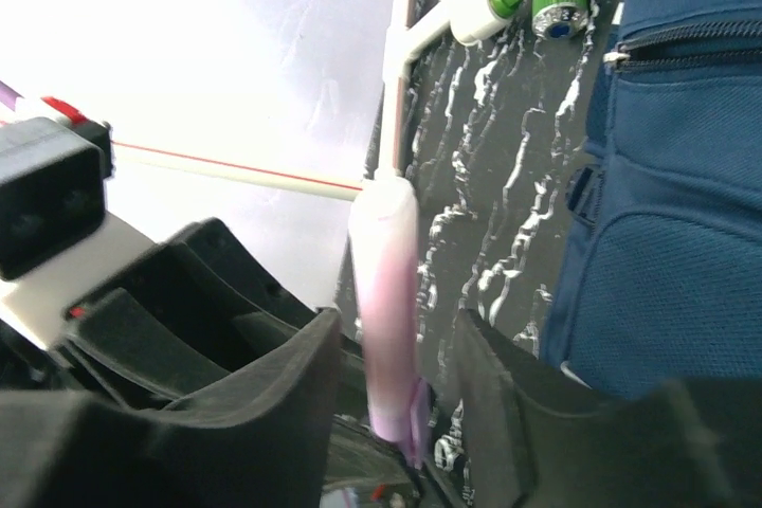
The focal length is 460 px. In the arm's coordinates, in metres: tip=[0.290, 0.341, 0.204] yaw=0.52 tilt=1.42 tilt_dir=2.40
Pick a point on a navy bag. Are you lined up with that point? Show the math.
Navy bag: at (705, 288)
Where the gripper would land if lowered vertically: (612, 338)
Gap right in the image ≈ 0.050 m
Gap up in the image ≈ 0.007 m
Image right, in the arm's axes = (cos(yaw), sin(yaw)) = (cos(0.52), sin(0.52)) = (0.868, 0.497)
Image up, in the arm's axes = (-sin(yaw), cos(yaw)) = (-0.497, 0.868)
Move = gap right × image right + gap up × image up = 0.050 × (0.868, 0.497) + 0.007 × (-0.497, 0.868) = (0.040, 0.031) m
New position = tip + move = (0.290, 0.341) + (0.040, 0.031) = (0.330, 0.372) m
Distance to move = √(0.040² + 0.031²) = 0.051 m
Lined up (within 0.02 m)? 0.051 ≥ 0.02, so no
